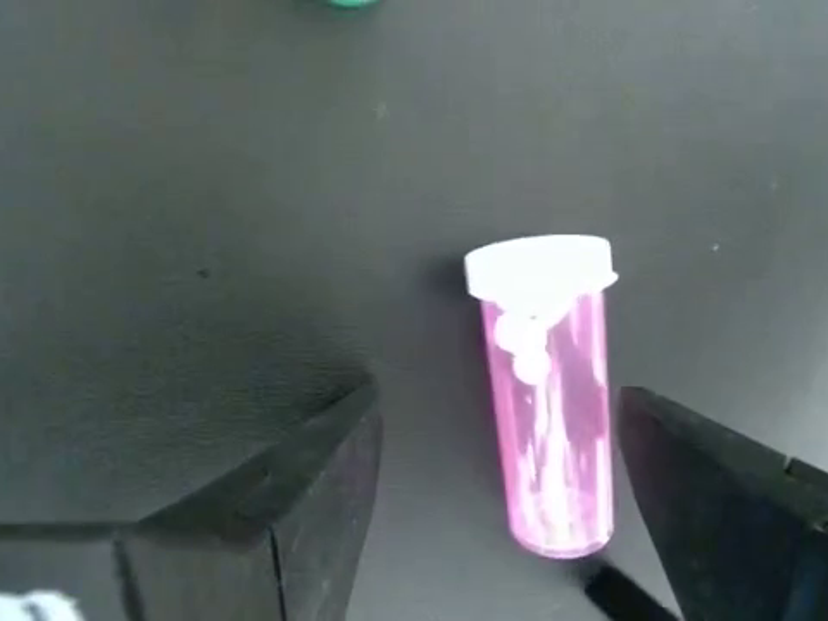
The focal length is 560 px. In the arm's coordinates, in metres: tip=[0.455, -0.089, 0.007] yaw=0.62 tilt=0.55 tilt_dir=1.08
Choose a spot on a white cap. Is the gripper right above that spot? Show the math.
White cap: pixel (539, 269)
Where the gripper would land: (494, 406)
Offset right in the picture ≈ 0.005 m
Offset up in the picture ≈ 0.027 m
Picture right, in the arm's axes = (cos(yaw), sin(yaw)) = (cos(0.62), sin(0.62)) = (0.814, 0.581)
Picture up, in the arm's axes = (-sin(yaw), cos(yaw)) = (-0.581, 0.814)
Move = offset right × picture right + offset up × picture up = 0.005 × (0.814, 0.581) + 0.027 × (-0.581, 0.814) = (-0.012, 0.025) m
New position = tip + move = (0.455, -0.089) + (-0.012, 0.025) = (0.443, -0.064) m
Distance to move = √((-0.012)² + 0.025²) = 0.028 m
Lined up (within 0.02 m)? 0.028 ≥ 0.02, so no
